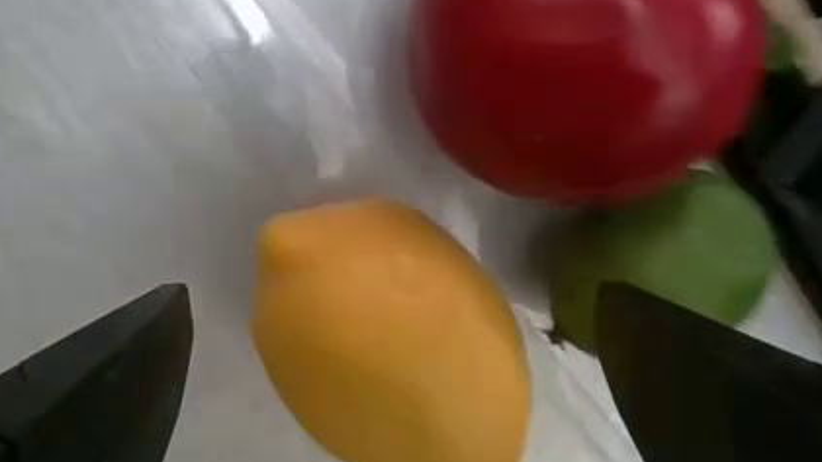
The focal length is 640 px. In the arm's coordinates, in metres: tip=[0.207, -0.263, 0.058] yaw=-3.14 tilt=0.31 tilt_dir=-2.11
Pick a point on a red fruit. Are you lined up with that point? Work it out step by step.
Red fruit: pixel (584, 24)
Going straight down, the gripper lands at: (368, 290)
Gap right in the picture ~ 0.036 m
Gap up in the picture ~ 0.051 m
Picture right, in the arm's axes = (cos(yaw), sin(yaw)) = (cos(-3.14), sin(-3.14)) = (-1.000, -0.002)
Picture up, in the arm's axes = (-sin(yaw), cos(yaw)) = (0.002, -1.000)
Move = gap right * picture right + gap up * picture up = 0.036 * (-1.000, -0.002) + 0.051 * (0.002, -1.000) = (-0.036, -0.051) m
Goal = tip + move = (0.207, -0.263) + (-0.036, -0.051) = (0.171, -0.314) m
Length of the move = sqrt((-0.036)**2 + (-0.051)**2) = 0.062 m
Lined up (within 0.02 m)? 0.062 >= 0.02, so no
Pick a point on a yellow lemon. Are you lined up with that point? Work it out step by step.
Yellow lemon: pixel (390, 347)
Going straight down, the gripper lands at: (368, 290)
Gap right in the picture ~ 0.004 m
Gap up in the picture ~ -0.011 m
Picture right, in the arm's axes = (cos(yaw), sin(yaw)) = (cos(-3.14), sin(-3.14)) = (-1.000, -0.002)
Picture up, in the arm's axes = (-sin(yaw), cos(yaw)) = (0.002, -1.000)
Move = gap right * picture right + gap up * picture up = 0.004 * (-1.000, -0.002) + (-0.011) * (0.002, -1.000) = (-0.004, 0.011) m
Goal = tip + move = (0.207, -0.263) + (-0.004, 0.011) = (0.203, -0.252) m
Length of the move = sqrt((-0.004)**2 + 0.011**2) = 0.012 m
Lined up (within 0.02 m)? 0.012 < 0.02, so yes
